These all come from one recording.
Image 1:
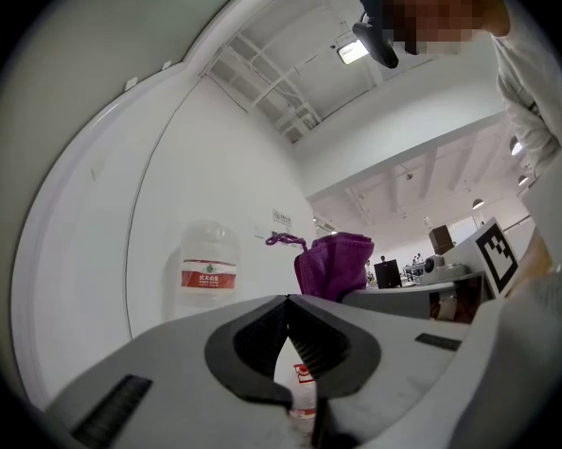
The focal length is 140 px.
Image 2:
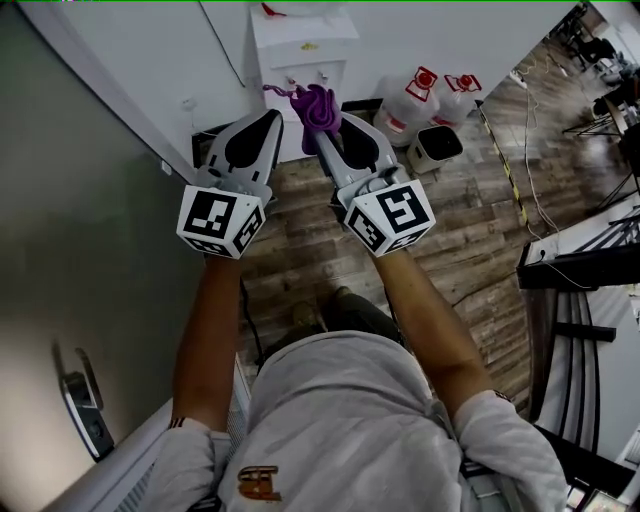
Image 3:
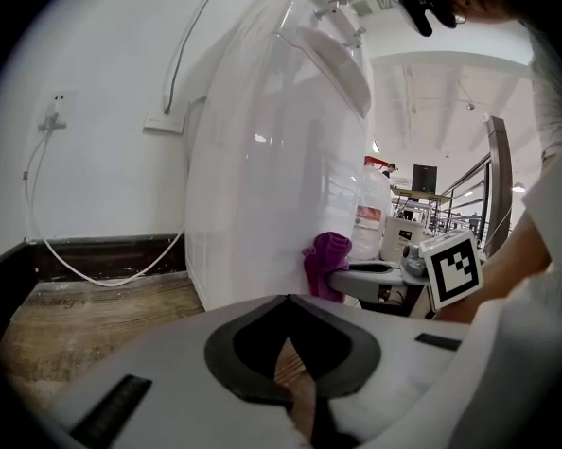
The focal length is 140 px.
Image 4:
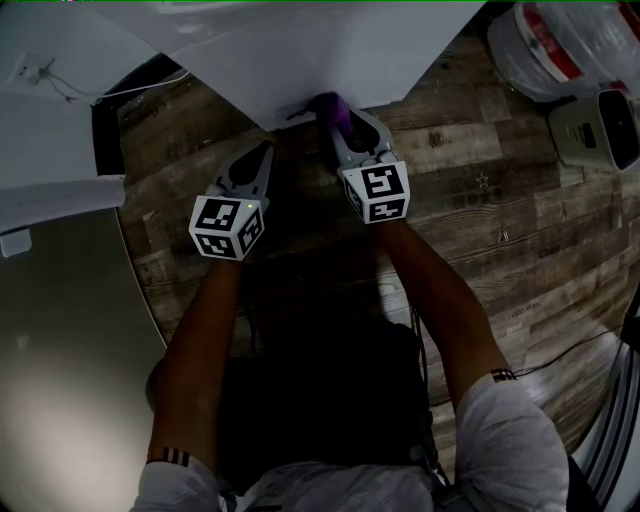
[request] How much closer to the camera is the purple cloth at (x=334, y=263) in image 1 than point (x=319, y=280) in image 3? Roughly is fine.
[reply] 76 millimetres
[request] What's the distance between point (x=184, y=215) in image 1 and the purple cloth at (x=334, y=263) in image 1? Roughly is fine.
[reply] approximately 798 millimetres
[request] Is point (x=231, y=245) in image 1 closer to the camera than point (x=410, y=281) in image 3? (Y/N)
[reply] N
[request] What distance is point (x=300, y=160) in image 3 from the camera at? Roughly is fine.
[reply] approximately 148 millimetres
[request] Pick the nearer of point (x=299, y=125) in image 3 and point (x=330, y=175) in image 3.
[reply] point (x=299, y=125) in image 3
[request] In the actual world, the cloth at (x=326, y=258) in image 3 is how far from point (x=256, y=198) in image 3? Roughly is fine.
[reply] approximately 120 millimetres
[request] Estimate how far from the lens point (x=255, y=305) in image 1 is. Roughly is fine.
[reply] approximately 89 millimetres
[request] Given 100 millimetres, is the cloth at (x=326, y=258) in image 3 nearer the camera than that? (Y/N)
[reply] N
